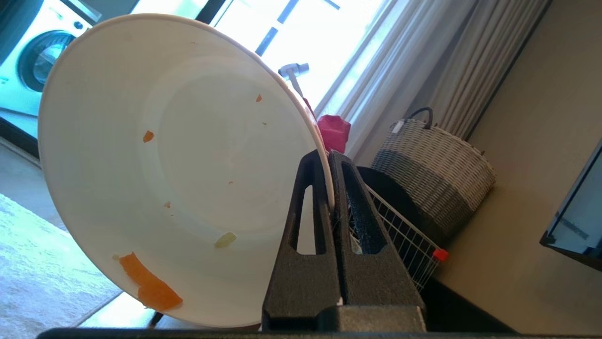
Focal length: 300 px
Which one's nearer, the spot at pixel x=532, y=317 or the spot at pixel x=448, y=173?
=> spot at pixel x=532, y=317
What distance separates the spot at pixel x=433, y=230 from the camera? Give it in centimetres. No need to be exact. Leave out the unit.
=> 94
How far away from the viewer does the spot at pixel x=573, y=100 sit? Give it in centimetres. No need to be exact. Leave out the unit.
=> 93
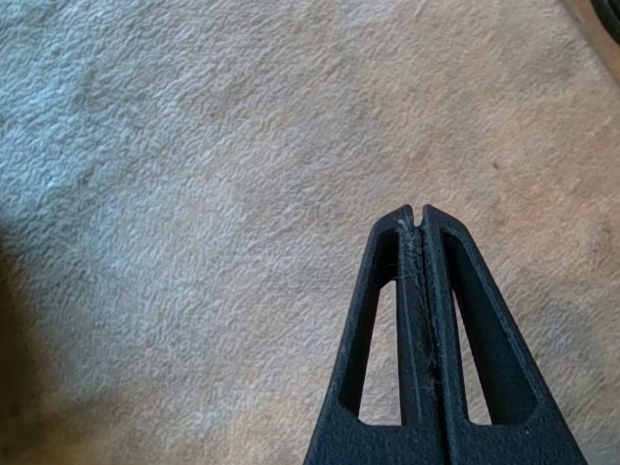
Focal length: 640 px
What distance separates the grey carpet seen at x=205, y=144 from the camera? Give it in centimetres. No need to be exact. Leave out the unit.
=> 65
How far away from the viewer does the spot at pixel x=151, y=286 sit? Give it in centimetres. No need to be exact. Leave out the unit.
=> 64
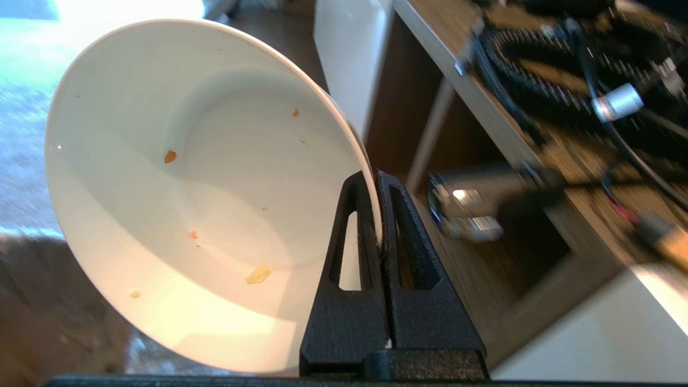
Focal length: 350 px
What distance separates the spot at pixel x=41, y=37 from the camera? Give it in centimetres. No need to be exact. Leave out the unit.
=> 106
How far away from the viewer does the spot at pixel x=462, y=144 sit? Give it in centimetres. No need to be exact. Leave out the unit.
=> 36
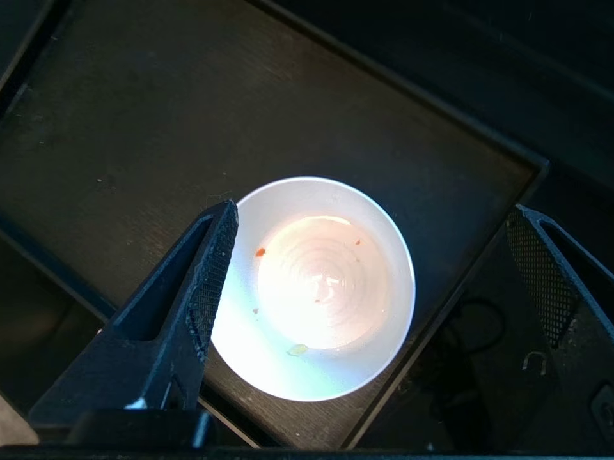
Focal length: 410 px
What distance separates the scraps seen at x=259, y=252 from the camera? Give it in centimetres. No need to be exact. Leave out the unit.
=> 27
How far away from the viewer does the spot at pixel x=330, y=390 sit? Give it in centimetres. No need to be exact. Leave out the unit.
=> 22
